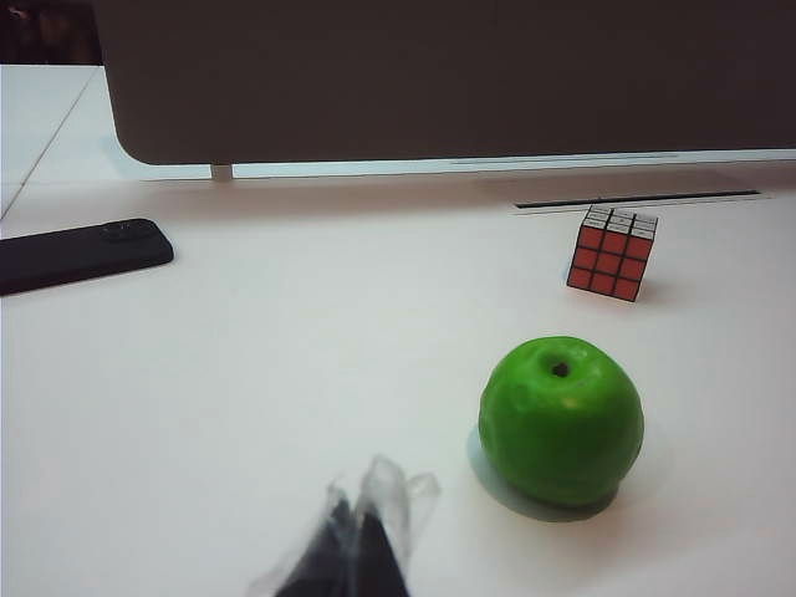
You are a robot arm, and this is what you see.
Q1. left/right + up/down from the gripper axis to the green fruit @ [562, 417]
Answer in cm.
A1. 7.7 right and 9.1 down

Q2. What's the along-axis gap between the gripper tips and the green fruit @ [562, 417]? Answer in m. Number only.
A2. 0.133

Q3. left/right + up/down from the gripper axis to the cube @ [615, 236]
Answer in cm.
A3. 17.2 right and 9.8 down

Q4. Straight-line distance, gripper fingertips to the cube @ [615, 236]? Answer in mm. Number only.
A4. 412

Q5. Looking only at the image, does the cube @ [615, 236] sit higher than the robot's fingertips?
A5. yes

